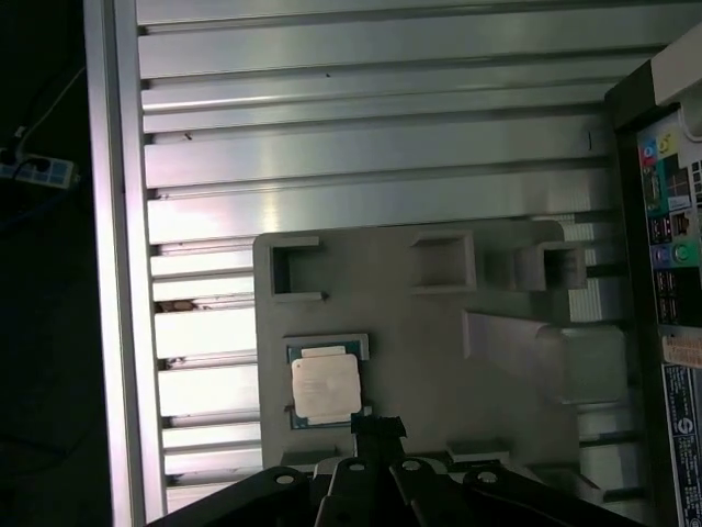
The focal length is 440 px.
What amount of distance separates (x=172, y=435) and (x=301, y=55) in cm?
28.2

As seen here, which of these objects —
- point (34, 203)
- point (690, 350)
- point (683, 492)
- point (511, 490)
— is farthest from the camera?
point (34, 203)

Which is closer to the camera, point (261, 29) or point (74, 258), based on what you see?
point (261, 29)

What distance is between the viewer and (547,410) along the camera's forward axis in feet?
0.979

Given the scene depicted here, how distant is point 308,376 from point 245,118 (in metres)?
0.185

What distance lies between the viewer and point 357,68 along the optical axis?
1.025 ft

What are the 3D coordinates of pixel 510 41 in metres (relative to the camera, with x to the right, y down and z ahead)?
(0.117, -0.167, 0.315)

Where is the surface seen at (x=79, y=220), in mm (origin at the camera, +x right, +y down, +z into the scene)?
(-698, -125, 1105)

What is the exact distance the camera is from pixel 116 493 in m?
0.292

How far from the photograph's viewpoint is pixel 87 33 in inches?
12.02

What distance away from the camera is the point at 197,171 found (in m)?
0.305

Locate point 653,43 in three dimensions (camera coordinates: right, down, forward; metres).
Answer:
(0.223, -0.166, 0.317)

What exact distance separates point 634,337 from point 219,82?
0.346 metres

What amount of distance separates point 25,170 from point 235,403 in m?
1.141

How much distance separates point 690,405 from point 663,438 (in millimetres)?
29

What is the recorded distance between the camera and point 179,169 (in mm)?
305

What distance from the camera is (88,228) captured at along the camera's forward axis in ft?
3.627

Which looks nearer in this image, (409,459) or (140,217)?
(409,459)

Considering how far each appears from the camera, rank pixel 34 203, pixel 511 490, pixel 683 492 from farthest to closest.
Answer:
pixel 34 203
pixel 683 492
pixel 511 490

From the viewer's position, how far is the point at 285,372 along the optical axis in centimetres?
29.3

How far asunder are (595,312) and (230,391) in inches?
10.36

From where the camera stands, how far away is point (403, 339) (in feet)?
0.974

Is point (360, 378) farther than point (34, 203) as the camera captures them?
No
